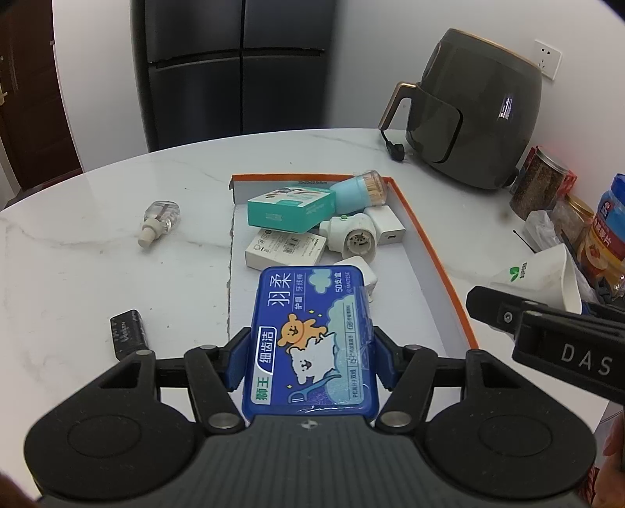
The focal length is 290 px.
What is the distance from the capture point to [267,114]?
1.223 metres

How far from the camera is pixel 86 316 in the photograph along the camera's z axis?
0.256 metres

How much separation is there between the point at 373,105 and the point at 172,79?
0.842 m

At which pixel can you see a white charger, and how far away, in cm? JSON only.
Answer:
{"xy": [385, 229], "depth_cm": 35.4}

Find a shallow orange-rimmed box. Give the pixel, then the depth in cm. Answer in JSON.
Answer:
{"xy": [420, 278], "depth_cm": 33.1}

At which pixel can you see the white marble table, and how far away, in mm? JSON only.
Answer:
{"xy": [78, 254], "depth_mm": 310}

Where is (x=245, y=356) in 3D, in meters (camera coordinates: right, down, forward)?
(-0.029, 0.038, 0.118)

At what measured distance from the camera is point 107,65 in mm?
709

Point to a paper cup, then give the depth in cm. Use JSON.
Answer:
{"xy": [547, 274], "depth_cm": 10.0}

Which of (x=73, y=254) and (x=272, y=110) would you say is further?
(x=272, y=110)

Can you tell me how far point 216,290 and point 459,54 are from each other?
543 millimetres

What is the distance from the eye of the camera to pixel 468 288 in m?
0.341

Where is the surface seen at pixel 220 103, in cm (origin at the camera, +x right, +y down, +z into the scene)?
(-40.3, -72.2, 109.5)

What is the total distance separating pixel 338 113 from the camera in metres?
1.289

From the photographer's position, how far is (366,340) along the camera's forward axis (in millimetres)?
124

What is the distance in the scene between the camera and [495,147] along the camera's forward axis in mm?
420

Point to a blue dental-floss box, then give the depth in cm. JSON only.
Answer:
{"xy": [313, 332], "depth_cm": 12.7}

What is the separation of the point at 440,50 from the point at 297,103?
38.37 inches

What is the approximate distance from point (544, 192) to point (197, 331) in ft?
2.039

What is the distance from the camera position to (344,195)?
0.366m

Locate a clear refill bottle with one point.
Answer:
[158,221]

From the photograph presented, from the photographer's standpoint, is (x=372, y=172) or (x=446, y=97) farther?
(x=446, y=97)

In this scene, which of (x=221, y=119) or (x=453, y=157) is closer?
(x=453, y=157)
